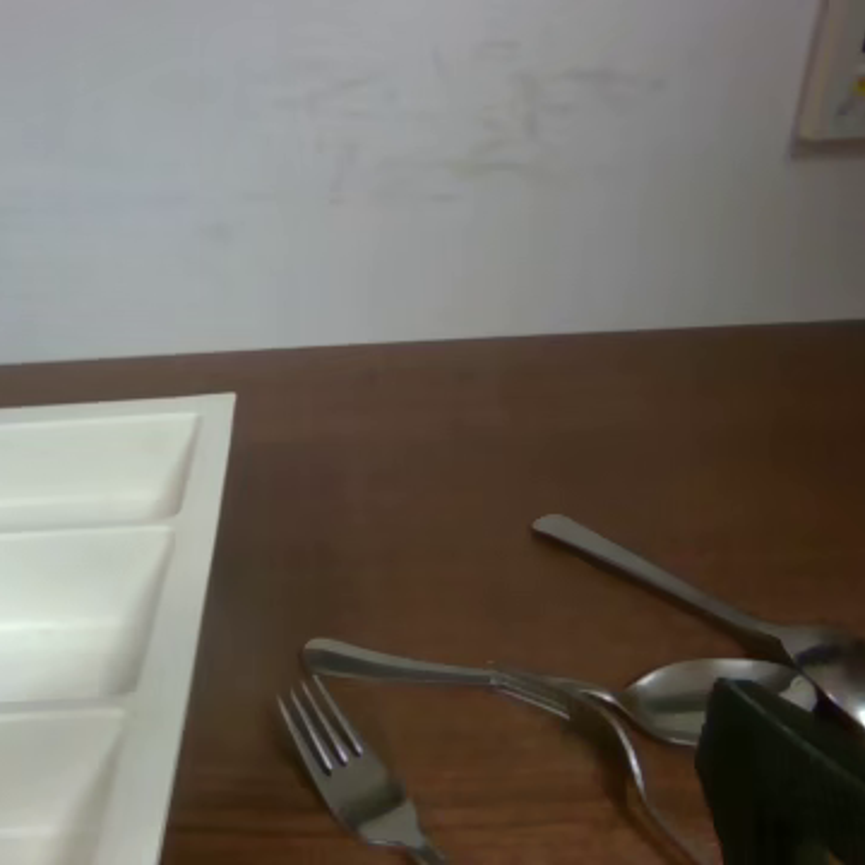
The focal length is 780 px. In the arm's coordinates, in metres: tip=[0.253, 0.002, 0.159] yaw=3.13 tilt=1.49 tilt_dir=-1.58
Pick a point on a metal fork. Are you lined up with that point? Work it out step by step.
Metal fork: pixel (364, 794)
Spot straight below the gripper: below the image
Offset right in the image ≈ 0.005 m
Offset up in the image ≈ 0.112 m
Image right, in the arm's axes = (cos(yaw), sin(yaw)) = (cos(3.13), sin(3.13)) = (-1.000, 0.012)
Image up, in the arm's axes = (-sin(yaw), cos(yaw)) = (-0.012, -1.000)
Move = offset right × image right + offset up × image up = 0.005 × (-1.000, 0.012) + 0.112 × (-0.012, -1.000) = (-0.006, -0.112) m
Goal = tip + move = (0.253, 0.002) + (-0.006, -0.112) = (0.247, -0.110) m
Length of the move = √((-0.006)² + (-0.112)²) = 0.112 m
Lined up (within 0.02 m)? 0.112 ≥ 0.02, so no
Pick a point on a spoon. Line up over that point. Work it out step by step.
Spoon: pixel (849, 669)
Spot straight below the gripper: below the image
Offset right in the image ≈ 0.203 m
Offset up in the image ≈ 0.161 m
Image right, in the arm's axes = (cos(yaw), sin(yaw)) = (cos(3.13), sin(3.13)) = (-1.000, 0.012)
Image up, in the arm's axes = (-sin(yaw), cos(yaw)) = (-0.012, -1.000)
Move = offset right × image right + offset up × image up = 0.203 × (-1.000, 0.012) + 0.161 × (-0.012, -1.000) = (-0.205, -0.159) m
Goal = tip + move = (0.253, 0.002) + (-0.205, -0.159) = (0.048, -0.157) m
Length of the move = √((-0.205)² + (-0.159)²) = 0.259 m
Lined up to begin with (within 0.02 m)? 0.259 ≥ 0.02, so no
